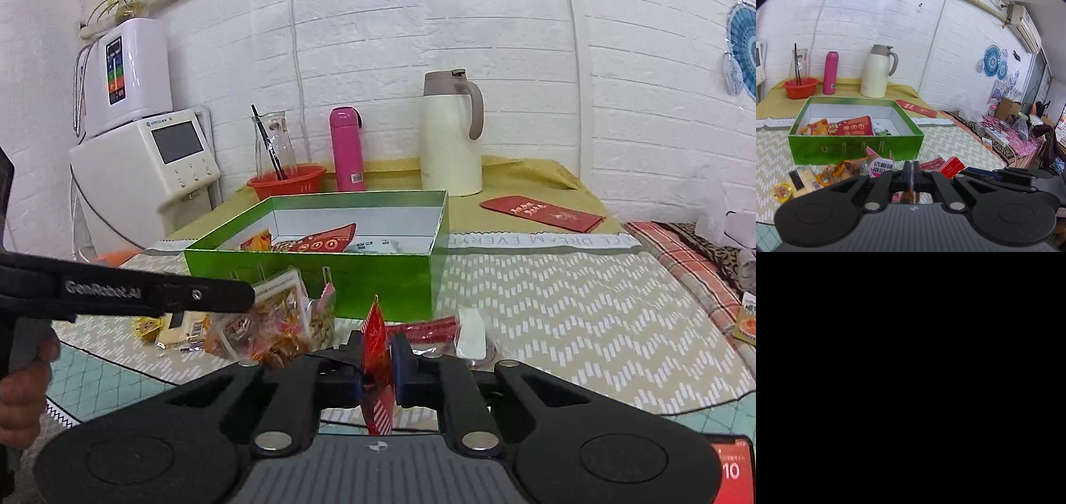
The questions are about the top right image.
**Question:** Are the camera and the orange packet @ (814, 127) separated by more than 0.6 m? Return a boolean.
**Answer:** false

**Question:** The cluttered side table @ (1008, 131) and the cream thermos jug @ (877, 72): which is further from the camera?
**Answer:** the cluttered side table

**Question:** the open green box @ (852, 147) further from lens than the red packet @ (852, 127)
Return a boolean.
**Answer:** false

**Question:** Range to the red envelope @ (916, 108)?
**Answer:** 66.8 cm

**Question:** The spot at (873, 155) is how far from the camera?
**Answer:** 24.7 cm

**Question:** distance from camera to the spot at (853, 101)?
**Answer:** 40.6 cm

